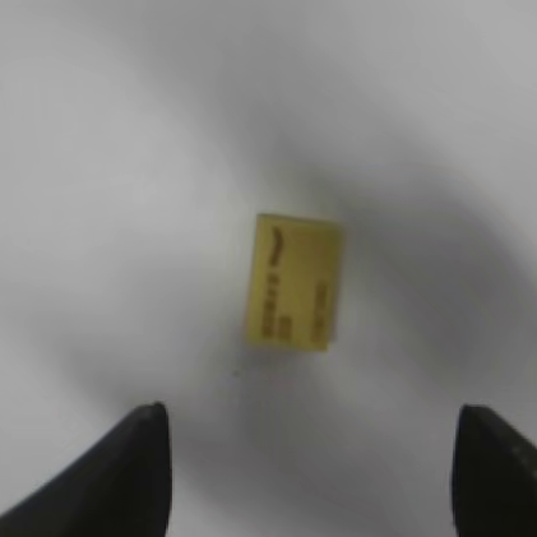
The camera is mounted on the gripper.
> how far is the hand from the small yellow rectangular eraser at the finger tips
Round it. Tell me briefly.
Straight-line range from the fingertips to the small yellow rectangular eraser: 5 cm.
